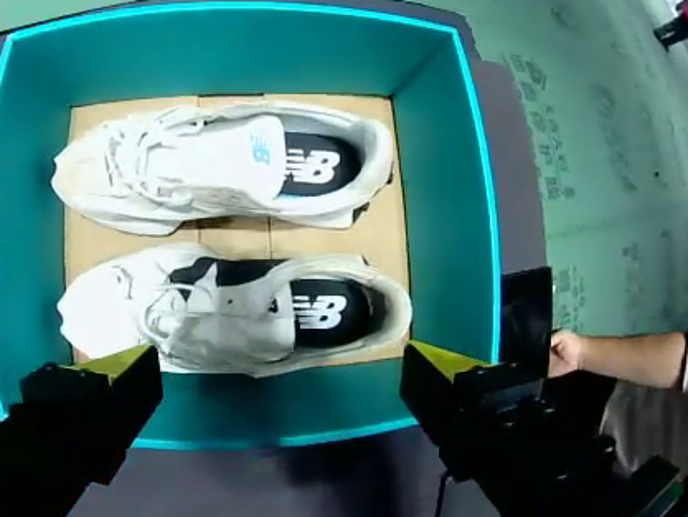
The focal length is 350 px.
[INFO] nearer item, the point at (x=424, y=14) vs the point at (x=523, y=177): point at (x=523, y=177)
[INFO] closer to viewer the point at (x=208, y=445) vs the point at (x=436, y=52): point at (x=208, y=445)
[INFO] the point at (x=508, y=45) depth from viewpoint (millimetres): 1466
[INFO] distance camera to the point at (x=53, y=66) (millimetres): 184
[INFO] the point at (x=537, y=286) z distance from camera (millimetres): 430
